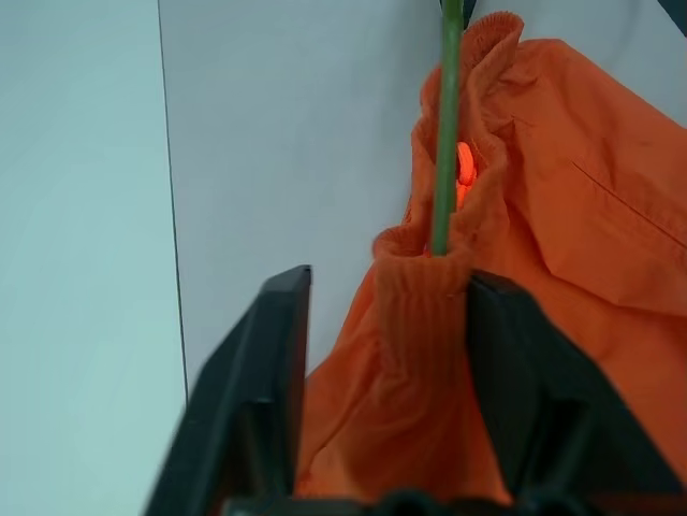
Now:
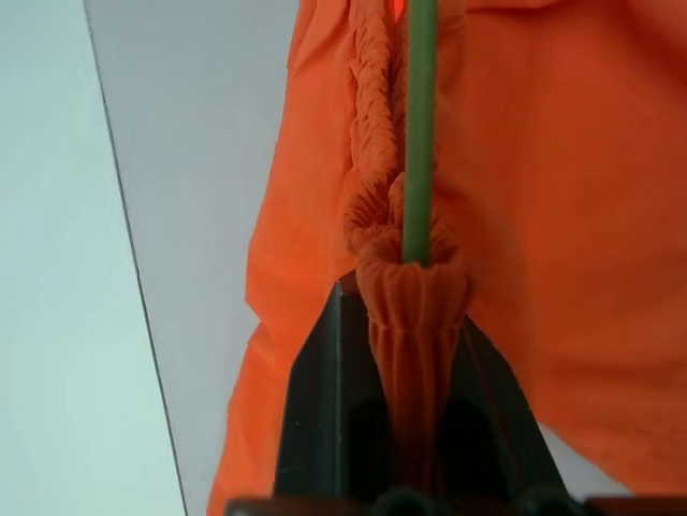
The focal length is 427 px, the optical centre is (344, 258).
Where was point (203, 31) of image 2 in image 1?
[260, 140]
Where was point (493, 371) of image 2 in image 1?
on the gripper
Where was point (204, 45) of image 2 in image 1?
[260, 152]
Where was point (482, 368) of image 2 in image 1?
on the gripper
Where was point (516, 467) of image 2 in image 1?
on the gripper
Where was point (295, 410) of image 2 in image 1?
on the gripper
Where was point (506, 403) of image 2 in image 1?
on the gripper
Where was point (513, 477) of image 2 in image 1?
on the gripper
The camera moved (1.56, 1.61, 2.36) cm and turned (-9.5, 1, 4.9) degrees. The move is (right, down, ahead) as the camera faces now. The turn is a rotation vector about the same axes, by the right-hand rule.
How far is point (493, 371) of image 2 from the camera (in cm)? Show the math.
Match in image 1: it moves with the camera, so can't triangulate
Depth by eye ≈ 6.6 cm
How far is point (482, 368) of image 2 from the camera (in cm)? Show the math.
Match in image 1: it moves with the camera, so can't triangulate
Depth by eye ≈ 6.6 cm
